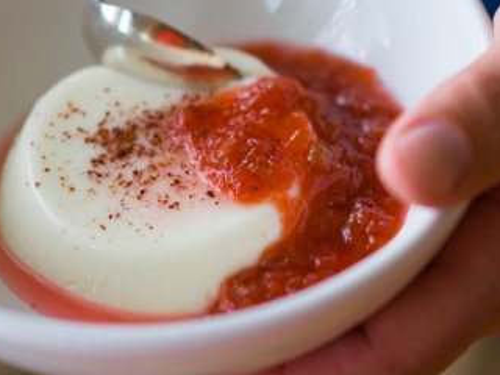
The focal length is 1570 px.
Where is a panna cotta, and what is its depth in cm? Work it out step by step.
Position in the image: (125, 197)
Edges: (25, 125), (228, 275)
Apparent size = √((228 - 25)² + (275 - 125)²) = 252 px
Real size ≈ 5.9 cm
Depth = focal length × real size / apparent size = 1570 × 5.9 / 252 = 36.8 cm
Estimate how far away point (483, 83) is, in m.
0.32
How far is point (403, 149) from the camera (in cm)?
30.5
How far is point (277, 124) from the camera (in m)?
0.38
